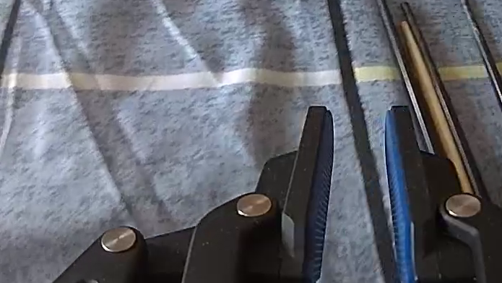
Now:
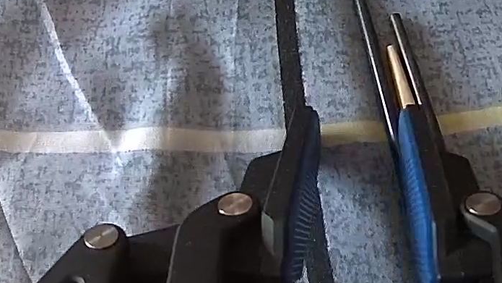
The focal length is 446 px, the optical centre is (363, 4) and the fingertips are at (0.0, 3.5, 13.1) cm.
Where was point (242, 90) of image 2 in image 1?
[307, 47]
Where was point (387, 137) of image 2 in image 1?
[403, 82]
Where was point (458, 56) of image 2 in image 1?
[449, 32]
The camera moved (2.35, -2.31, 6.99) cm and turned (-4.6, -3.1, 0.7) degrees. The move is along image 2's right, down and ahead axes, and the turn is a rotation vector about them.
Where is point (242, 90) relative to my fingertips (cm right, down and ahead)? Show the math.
Match in image 1: (307, 47)
Lens distortion: small
Corrected for the turn = (307, 47) rotated by (4.6, 3.1, -0.7) degrees = (332, 11)
Parallax in x = 332 - 242 = 90 px
Pixels from centre = 332 - 363 = -31 px
Depth = (focal length * move right - pixels from centre * move ahead) / parallax = (446 * 2.35 - (-31) * 6.99) / 90 = (1048.1 - (-216.69)) / 90 = 1264.79 / 90 = 14.1 cm
Right of the camera: about -4.0 cm
Down from the camera: about 2.8 cm
From the fingertips = (right, down, depth) - fingertips = (-4.0, 2.8, 14.1) - (0.0, 3.5, 13.1) = (-4.0, -0.7, 1.0) cm
Between the fingers? maybe
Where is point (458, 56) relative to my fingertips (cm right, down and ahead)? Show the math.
Match in image 1: (449, 32)
Lens distortion: small
Corrected for the turn = (449, 32) rotated by (4.6, 3.1, -0.7) degrees = (474, -5)
Parallax in y = -5 - 56 = -61 px
Pixels from centre = -5 - 4 = -9 px
Depth = (focal length * move down - pixels from centre * move ahead) / parallax = (446 * (-2.31) - (-9) * 6.99) / (-61) = (-1030.26 - (-62.91)) / (-61) = -967.35 / (-61) = 15.9 cm
Right of the camera = (x - centre x) * depth / focal length = (458 - 363) * 15.9 / 446 = 3.4 cm
Down from the camera = (y - centre y) * depth / focal length = (56 - 4) * 15.9 / 446 = 1.9 cm
From the fingertips = (right, down, depth) - fingertips = (3.4, 1.9, 15.9) - (0.0, 3.5, 13.1) = (3.4, -1.6, 2.8) cm
Between the fingers? no
